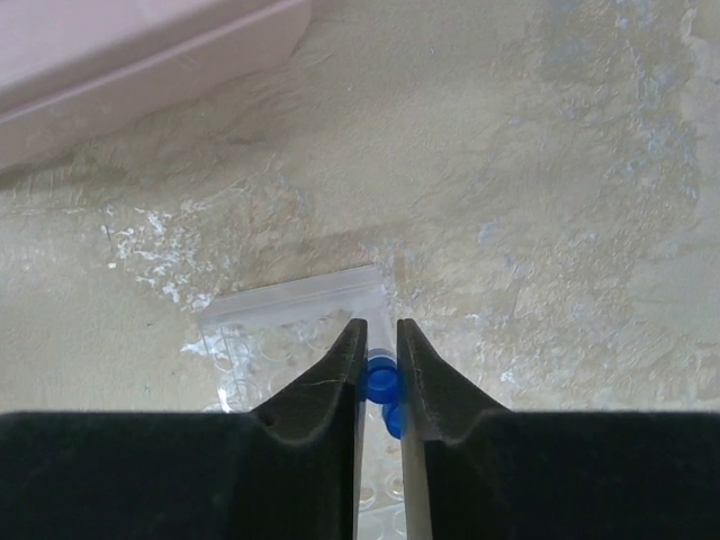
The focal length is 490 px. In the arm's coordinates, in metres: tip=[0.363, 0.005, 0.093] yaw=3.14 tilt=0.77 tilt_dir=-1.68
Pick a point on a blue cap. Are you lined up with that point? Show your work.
Blue cap: pixel (383, 368)
Going straight down, the gripper lands at: (366, 286)
Gap right in the image ≈ 0.000 m
Gap up in the image ≈ -0.009 m
Image right, in the arm's axes = (cos(yaw), sin(yaw)) = (cos(3.14), sin(3.14)) = (-1.000, 0.002)
Image up, in the arm's axes = (-sin(yaw), cos(yaw)) = (-0.002, -1.000)
Move = gap right × image right + gap up × image up = 0.000 × (-1.000, 0.002) + (-0.009) × (-0.002, -1.000) = (0.000, 0.009) m
Target = tip + move = (0.363, 0.005) + (0.000, 0.009) = (0.363, 0.014) m
Length of the move = √(0.000² + 0.009²) = 0.009 m
Lined up (within 0.02 m)? 0.009 < 0.02, so yes
